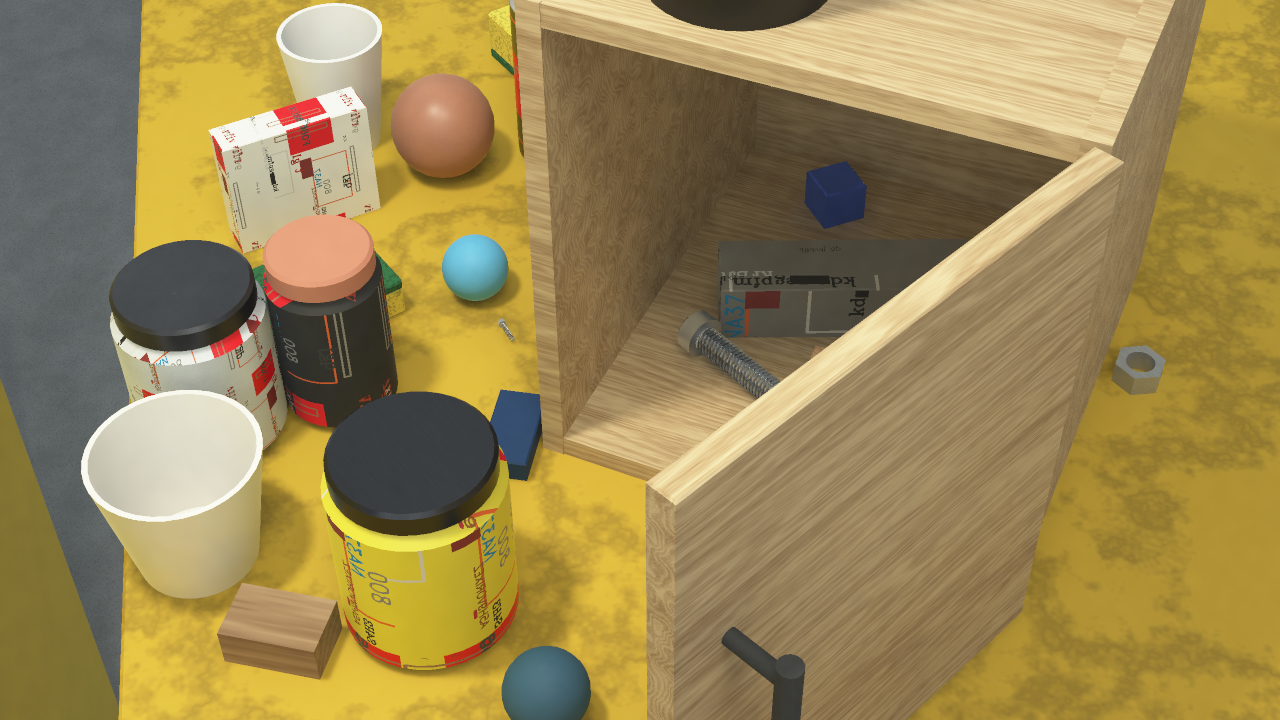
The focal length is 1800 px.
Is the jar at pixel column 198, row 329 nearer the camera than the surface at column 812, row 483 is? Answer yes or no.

no

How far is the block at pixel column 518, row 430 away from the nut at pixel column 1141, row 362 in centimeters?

36.2

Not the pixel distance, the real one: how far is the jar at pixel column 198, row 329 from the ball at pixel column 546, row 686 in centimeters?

26.1

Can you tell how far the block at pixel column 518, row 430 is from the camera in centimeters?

99.4

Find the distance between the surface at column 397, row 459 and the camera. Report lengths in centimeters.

84.0

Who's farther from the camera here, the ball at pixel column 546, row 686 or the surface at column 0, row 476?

surface at column 0, row 476

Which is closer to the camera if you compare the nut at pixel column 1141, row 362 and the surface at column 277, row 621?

surface at column 277, row 621

